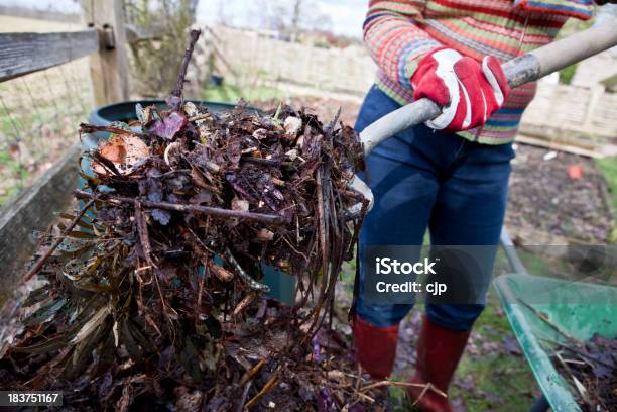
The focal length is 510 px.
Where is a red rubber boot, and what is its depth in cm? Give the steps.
Pixel: (375, 347)
Endpoints: (359, 316), (384, 378)
Size in pixels = √((384 - 359)² + (378 - 316)²) = 67 px
True size ≈ 15.0 cm
Depth = focal length · true size / size in pixels = 510 · 15.0 / 67 = 114.2 cm
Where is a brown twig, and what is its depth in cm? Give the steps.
Pixel: (188, 209)
Endpoints: (73, 193), (286, 221)
Size in pixels = √((286 - 73)² + (221 - 193)²) = 215 px
True size ≈ 27.1 cm
Depth = focal length · true size / size in pixels = 510 · 27.1 / 215 = 64.3 cm
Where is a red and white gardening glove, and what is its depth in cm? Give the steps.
Pixel: (460, 88)
Endpoints: (413, 75), (504, 100)
Size in pixels = √((504 - 413)² + (100 - 75)²) = 94 px
True size ≈ 16.0 cm
Depth = focal length · true size / size in pixels = 510 · 16.0 / 94 = 86.8 cm
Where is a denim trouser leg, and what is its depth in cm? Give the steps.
Pixel: (430, 202)
Endpoints: (426, 127), (437, 323)
Size in pixels = √((437 - 426)² + (323 - 127)²) = 196 px
True size ≈ 40.9 cm
Depth = focal length · true size / size in pixels = 510 · 40.9 / 196 = 106.4 cm
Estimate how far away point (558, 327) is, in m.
1.21
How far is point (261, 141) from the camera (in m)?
0.73
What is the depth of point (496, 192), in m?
1.09
